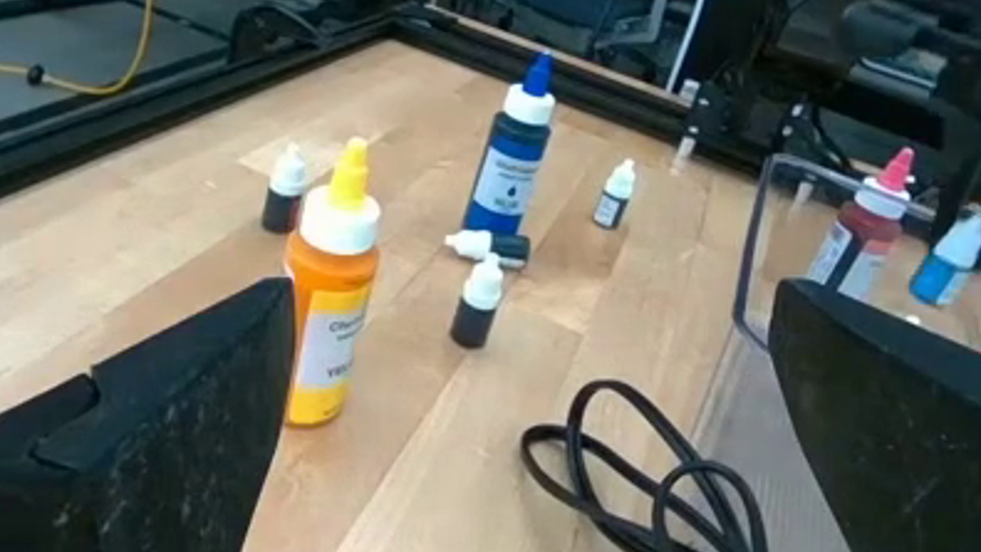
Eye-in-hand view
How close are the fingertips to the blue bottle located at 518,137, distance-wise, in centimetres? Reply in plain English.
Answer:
The blue bottle located at 518,137 lies roughly 34.0 cm from the fingertips.
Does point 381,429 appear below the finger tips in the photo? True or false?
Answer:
True.
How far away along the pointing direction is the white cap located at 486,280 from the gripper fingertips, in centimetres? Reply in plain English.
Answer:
Along where the gripper points, the separation between its tips and the white cap located at 486,280 is 25.9 cm.
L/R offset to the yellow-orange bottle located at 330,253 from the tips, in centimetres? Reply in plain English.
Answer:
Relative to the jaws, the side-to-side position of the yellow-orange bottle located at 330,253 is 5.1 cm to the left.
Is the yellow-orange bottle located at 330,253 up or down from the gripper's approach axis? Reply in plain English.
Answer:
In the gripper's frame, pointing straight at the yellow-orange bottle located at 330,253 requires the gripper to move down.
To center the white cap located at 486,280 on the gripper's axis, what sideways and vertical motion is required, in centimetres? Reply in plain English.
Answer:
The alignment correction needed for the white cap located at 486,280 in gripper coordinates is 1.1 cm to the right and 12.9 cm down.
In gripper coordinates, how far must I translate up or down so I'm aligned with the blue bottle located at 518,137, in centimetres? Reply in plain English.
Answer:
The gripper's vertical error to the blue bottle located at 518,137, expressed in its own frame, is 7.7 cm down.
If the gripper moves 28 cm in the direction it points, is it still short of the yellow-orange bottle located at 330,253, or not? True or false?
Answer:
False.
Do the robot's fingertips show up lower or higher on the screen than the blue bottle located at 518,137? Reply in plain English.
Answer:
In the image, the robot's fingertips appear lower than the blue bottle located at 518,137.
